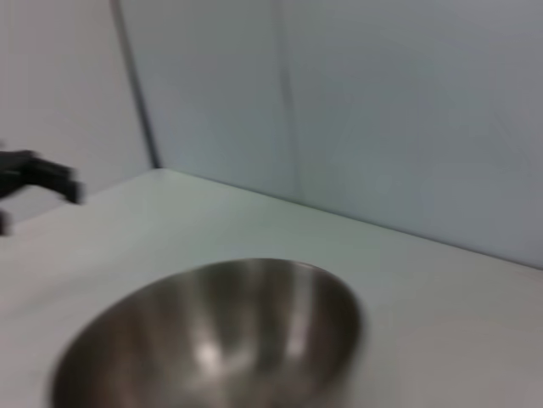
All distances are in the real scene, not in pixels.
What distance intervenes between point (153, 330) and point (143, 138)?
646 mm

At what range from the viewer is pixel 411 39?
533mm

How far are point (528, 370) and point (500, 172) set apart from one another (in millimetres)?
198

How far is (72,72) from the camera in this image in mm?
903

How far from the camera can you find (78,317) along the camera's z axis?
588mm

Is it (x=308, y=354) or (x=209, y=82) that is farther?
(x=209, y=82)

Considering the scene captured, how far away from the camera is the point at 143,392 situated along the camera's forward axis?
421mm

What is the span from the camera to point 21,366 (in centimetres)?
51.9

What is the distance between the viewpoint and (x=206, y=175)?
94.6 cm

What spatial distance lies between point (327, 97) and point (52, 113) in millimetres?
515

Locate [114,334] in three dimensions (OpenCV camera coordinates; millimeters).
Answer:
(-132, 105, 421)

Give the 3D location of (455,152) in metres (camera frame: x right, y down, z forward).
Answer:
(0.189, -0.056, 0.548)

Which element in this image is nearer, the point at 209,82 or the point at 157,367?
the point at 157,367

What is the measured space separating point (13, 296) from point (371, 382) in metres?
0.47

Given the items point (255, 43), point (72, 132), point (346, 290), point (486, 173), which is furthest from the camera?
point (72, 132)

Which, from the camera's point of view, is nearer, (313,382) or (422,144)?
(313,382)

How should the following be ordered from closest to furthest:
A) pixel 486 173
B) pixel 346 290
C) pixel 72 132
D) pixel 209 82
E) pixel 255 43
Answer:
pixel 346 290 < pixel 486 173 < pixel 255 43 < pixel 209 82 < pixel 72 132

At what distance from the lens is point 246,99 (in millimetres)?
773

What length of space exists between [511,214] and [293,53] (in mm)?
328

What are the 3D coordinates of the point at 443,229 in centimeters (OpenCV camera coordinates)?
(19.3, 2.8, 60.0)

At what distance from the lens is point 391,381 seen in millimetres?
423

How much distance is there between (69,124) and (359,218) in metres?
0.55

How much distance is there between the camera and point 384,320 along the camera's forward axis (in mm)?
495
